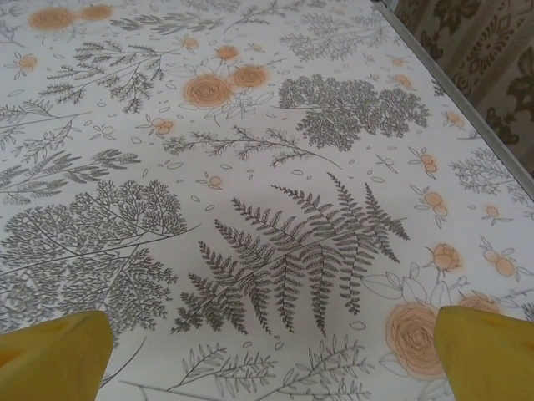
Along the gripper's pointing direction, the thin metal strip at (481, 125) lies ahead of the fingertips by 0.228 m.
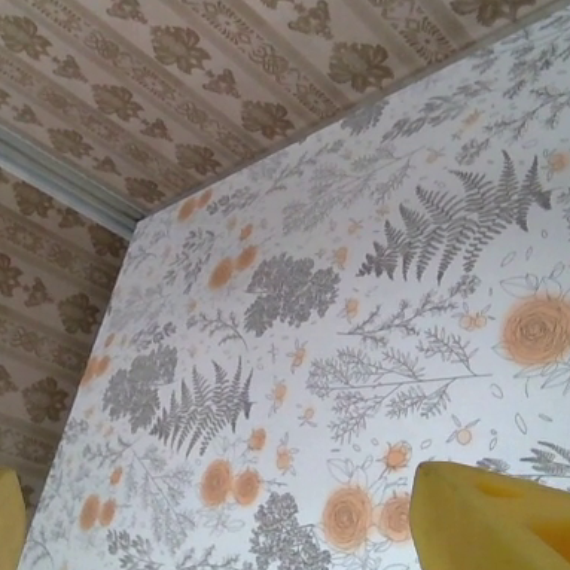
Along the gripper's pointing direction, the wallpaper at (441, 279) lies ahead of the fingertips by 0.309 m.
